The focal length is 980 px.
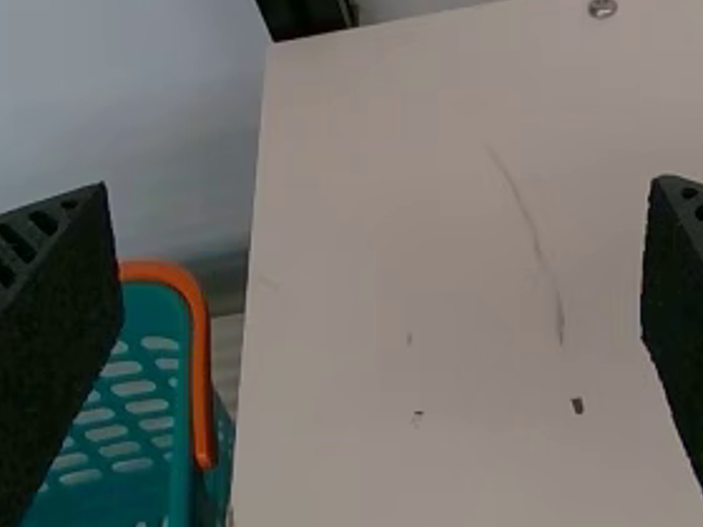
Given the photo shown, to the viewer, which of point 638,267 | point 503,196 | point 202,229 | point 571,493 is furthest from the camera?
point 202,229

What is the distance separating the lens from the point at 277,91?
485mm

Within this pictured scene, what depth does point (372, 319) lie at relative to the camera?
1.293 ft

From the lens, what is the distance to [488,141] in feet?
1.41

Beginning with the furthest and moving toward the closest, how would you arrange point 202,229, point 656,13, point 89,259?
point 202,229 > point 656,13 > point 89,259

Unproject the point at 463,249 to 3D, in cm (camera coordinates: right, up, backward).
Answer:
(4.7, 0.6, -40.2)

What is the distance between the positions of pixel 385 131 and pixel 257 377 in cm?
13.0

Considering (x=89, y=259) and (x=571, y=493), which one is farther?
(x=571, y=493)

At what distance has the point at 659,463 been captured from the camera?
0.33 m

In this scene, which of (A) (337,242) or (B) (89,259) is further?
(A) (337,242)

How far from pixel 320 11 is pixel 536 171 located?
15.3 centimetres

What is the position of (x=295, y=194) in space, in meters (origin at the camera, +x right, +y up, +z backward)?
(-0.024, 0.032, -0.443)

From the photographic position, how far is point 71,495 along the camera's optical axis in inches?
25.71

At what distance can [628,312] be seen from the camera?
1.201 ft

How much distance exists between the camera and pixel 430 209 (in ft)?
1.37

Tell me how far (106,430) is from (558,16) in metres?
0.35

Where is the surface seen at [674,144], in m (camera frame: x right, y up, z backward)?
(0.137, 0.051, -0.404)

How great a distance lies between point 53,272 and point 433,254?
295 mm

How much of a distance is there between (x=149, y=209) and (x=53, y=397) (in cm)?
58.0

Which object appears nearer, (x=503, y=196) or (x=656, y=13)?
(x=503, y=196)

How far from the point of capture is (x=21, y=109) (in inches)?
23.95

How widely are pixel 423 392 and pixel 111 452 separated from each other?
30.5 cm

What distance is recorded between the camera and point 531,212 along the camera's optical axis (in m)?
0.40
